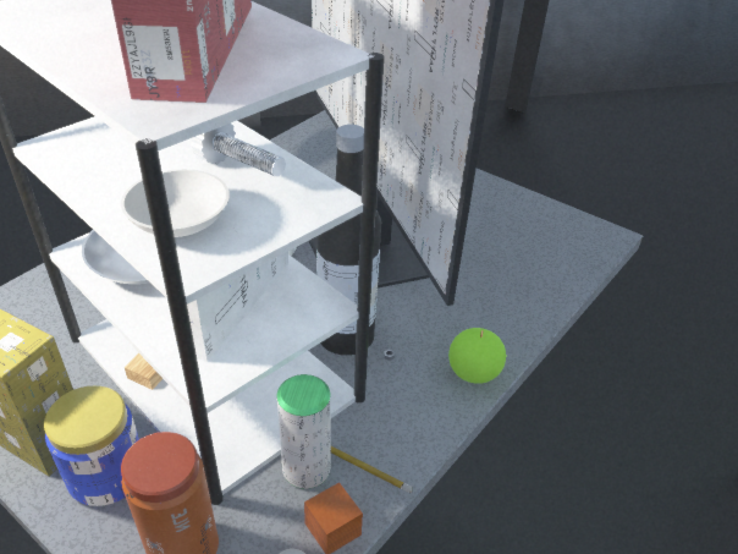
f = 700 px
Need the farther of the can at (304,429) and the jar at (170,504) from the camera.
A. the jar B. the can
B
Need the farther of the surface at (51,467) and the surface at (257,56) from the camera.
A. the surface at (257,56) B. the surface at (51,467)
B
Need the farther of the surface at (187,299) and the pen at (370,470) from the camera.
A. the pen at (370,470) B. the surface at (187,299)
A
